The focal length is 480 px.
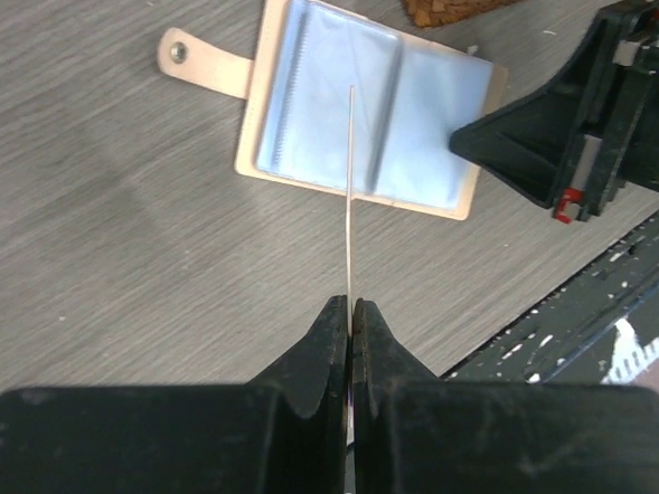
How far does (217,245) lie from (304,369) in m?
0.20

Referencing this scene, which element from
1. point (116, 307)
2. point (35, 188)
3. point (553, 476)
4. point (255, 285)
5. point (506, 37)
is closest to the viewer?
point (553, 476)

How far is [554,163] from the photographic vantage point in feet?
0.82

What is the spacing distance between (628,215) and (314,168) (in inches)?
10.66

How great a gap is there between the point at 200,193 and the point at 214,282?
0.170ft

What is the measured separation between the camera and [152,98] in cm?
25.7

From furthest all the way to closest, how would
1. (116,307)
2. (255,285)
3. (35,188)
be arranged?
(255,285)
(116,307)
(35,188)

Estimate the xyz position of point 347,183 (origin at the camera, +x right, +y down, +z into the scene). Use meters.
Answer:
(0.011, -0.038, 0.295)

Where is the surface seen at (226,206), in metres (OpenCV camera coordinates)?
(-0.058, -0.023, 0.280)

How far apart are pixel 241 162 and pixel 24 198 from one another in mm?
109

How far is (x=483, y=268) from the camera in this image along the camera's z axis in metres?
0.35

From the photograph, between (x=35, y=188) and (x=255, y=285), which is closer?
(x=35, y=188)

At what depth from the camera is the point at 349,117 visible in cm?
28.7

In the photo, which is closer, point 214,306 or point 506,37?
point 214,306

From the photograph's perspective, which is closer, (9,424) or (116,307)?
(9,424)

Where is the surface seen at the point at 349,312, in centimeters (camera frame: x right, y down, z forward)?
(0.5, 1.7, 12.7)

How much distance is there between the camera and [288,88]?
0.901 feet

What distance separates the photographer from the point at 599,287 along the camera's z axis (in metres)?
0.39

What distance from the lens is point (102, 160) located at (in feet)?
0.84

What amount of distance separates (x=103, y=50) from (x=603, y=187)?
0.25m

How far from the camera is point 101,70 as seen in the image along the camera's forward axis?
24.7 centimetres

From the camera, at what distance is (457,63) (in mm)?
306

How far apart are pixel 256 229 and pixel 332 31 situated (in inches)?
4.79
